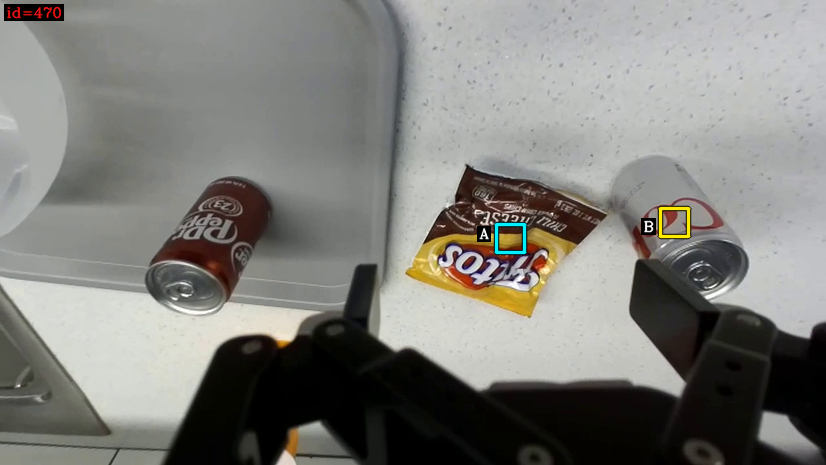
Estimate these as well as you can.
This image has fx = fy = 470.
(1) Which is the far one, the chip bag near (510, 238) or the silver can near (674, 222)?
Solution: For the chip bag near (510, 238) versus the silver can near (674, 222), the deeper object is the chip bag.
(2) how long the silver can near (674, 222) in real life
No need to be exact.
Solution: The overall length of the silver can near (674, 222) works out to 4 inches.
